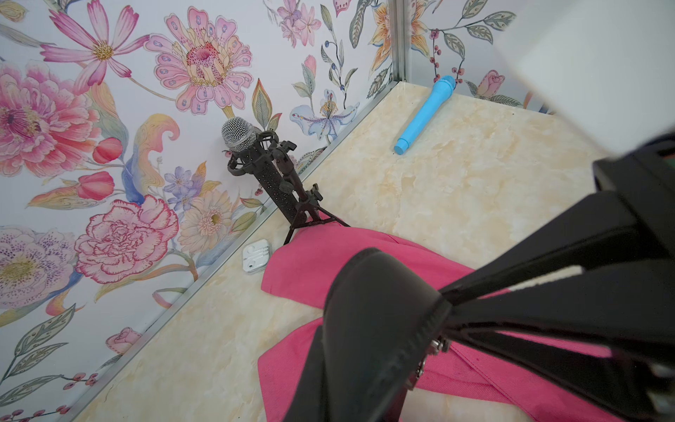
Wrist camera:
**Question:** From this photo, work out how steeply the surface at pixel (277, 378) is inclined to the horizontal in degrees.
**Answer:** 9 degrees

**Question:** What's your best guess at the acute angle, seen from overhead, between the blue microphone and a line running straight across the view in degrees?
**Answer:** 48 degrees

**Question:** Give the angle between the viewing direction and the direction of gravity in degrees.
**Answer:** 37 degrees

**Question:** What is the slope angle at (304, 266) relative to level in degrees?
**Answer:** 30 degrees

